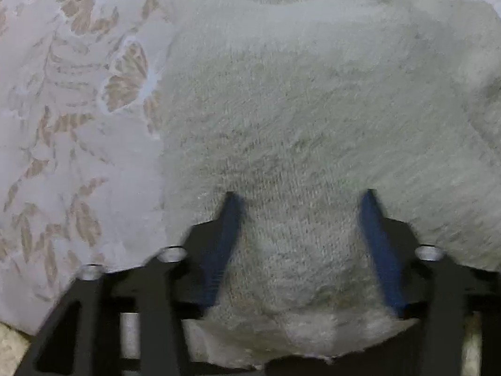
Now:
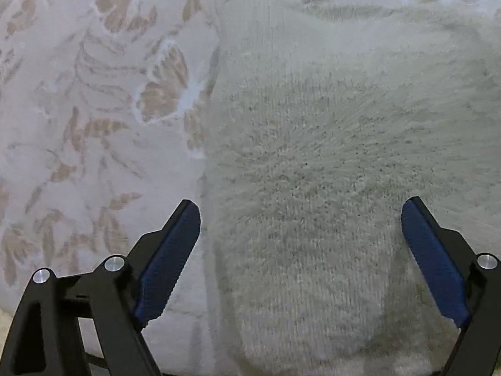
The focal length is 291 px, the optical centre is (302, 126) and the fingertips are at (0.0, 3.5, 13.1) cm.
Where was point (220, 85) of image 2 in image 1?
[175, 72]
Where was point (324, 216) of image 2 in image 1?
[262, 168]
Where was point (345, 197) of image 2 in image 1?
[280, 150]
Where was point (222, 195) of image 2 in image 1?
[178, 169]
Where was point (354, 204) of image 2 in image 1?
[289, 156]
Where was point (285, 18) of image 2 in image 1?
[231, 6]
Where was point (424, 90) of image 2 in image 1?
[355, 53]
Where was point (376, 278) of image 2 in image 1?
[317, 226]
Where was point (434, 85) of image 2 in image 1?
[365, 48]
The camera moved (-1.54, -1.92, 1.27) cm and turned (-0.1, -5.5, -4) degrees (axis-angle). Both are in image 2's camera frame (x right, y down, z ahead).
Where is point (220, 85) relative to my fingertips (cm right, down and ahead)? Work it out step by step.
Match in image 1: (175, 72)
Lens distortion: too large to triangulate
Depth ~ 14.8 cm
Right of the camera ~ -4.3 cm
Down from the camera ~ -2.2 cm
From the fingertips = (right, down, depth) - fingertips = (-4.3, -2.2, 14.8) - (0.0, 3.5, 13.1) = (-4.3, -5.7, 1.7) cm
Is that point where the fingertips would close? no
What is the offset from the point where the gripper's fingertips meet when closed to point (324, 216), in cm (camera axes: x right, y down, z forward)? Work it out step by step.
Match in image 1: (262, 168)
Lens distortion: small
Without the rotation = (262, 168) rotated by (0.1, 5.5, 4) degrees = (287, 165)
Disparity in y = 165 - 216 = -51 px
Pixels from centre = 165 - 126 = 39 px
Depth = (focal length * move down - pixels from centre * move ahead) / disparity = (291 * (-1.92) - 39 * 1.27) / (-51) = (-558.72 - 49.53) / (-51) = -608.25 / (-51) = 11.9 cm
Right of the camera ~ 1.0 cm
Down from the camera ~ 3.8 cm
From the fingertips = (right, down, depth) - fingertips = (1.0, 3.8, 11.9) - (0.0, 3.5, 13.1) = (1.0, 0.3, -1.2) cm
Is that point where the fingertips would close? yes
